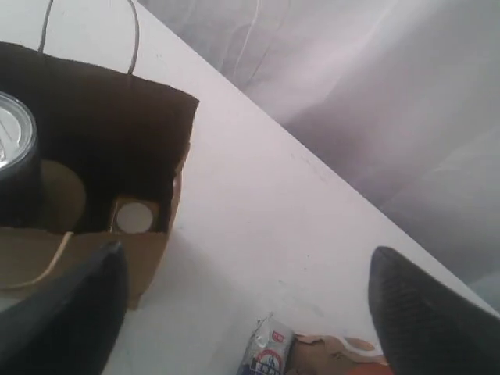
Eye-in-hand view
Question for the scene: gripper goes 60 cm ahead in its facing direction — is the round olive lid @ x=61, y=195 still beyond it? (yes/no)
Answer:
No.
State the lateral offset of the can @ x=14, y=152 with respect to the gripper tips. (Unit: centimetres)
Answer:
left 16
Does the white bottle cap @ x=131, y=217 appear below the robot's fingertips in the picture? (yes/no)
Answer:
No.
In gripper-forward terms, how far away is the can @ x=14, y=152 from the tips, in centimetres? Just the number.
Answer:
16
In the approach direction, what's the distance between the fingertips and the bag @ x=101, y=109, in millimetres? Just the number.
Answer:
276
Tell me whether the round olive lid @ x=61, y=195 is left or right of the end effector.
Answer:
left
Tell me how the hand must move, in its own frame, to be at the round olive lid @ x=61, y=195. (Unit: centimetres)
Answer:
left 18, then down 8, then forward 24
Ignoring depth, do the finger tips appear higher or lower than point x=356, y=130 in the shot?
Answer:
Lower.
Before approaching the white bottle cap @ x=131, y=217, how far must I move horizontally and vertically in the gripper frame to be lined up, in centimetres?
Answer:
left 15, then down 16
